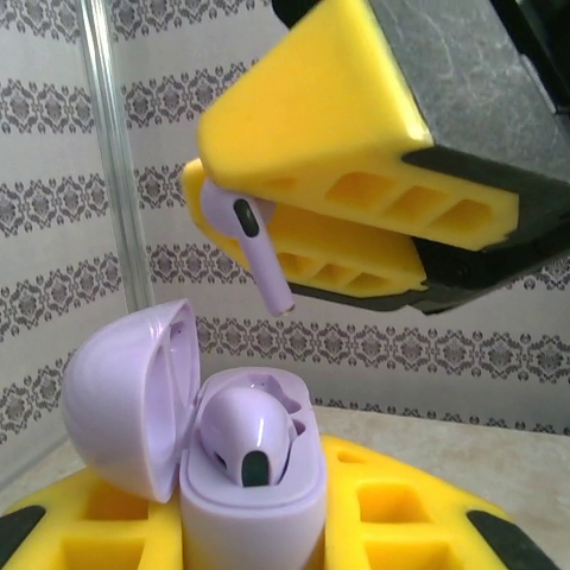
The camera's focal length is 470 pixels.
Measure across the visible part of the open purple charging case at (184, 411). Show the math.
Real span ≈ 4.2 cm
Opposite edges: (102, 328), (316, 546)
Apparent span = √((316 - 102)² + (546 - 328)²) = 305 px
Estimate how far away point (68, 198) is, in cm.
72.6
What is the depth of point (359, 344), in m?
0.729
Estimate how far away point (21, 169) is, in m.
0.648
